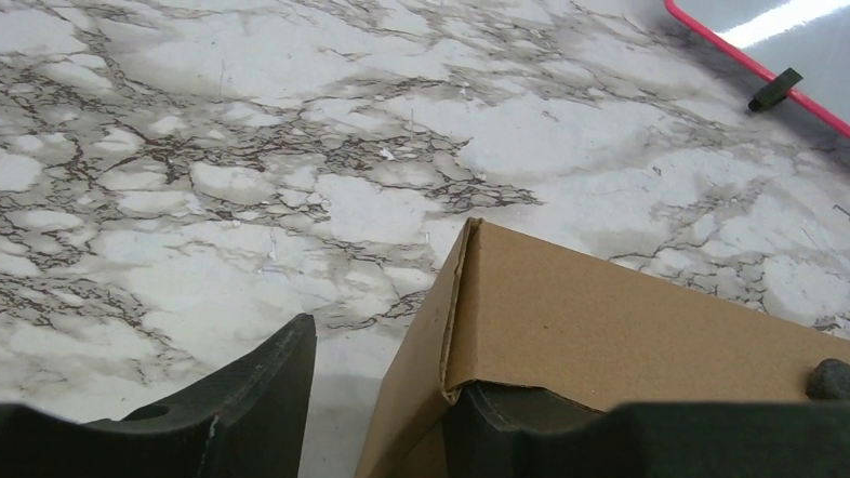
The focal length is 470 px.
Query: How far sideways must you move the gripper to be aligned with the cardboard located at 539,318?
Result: 4 cm to the right, roughly.
